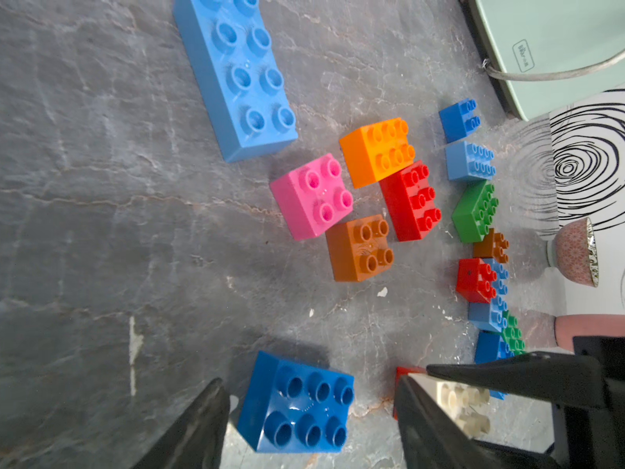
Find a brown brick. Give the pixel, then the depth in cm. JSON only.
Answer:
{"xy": [358, 247], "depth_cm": 14.4}

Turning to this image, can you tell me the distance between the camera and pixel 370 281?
0.176 metres

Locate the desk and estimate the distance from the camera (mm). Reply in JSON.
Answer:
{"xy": [59, 202], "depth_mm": 85}

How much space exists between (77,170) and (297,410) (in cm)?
11.7

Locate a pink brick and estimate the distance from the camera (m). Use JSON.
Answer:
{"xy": [309, 195], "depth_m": 0.126}

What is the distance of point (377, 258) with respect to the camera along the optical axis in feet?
0.499

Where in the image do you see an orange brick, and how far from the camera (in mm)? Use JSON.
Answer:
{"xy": [377, 151], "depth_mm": 164}

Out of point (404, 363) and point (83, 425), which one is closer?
point (83, 425)

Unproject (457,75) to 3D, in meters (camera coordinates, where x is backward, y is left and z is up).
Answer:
(-0.308, -0.168, 0.173)

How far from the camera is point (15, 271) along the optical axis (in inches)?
3.03

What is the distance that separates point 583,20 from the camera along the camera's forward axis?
0.954ft

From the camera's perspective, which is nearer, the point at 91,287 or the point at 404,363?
the point at 91,287

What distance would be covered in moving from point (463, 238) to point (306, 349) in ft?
0.687

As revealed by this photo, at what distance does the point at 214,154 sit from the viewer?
11.9 cm

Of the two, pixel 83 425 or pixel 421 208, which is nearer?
pixel 83 425

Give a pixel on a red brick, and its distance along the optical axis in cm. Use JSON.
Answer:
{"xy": [411, 201], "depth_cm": 18.5}

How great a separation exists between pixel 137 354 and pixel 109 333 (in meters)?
0.011

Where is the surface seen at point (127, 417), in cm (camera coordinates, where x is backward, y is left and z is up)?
(-9.0, 6.4, -6.0)

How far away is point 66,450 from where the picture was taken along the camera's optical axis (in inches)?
3.13

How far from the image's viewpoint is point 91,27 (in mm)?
95

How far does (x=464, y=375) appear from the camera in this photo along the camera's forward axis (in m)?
0.152

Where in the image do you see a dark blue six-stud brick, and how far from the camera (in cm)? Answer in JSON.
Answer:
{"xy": [297, 402], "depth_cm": 10.9}

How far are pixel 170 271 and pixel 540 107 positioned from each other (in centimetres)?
50.0
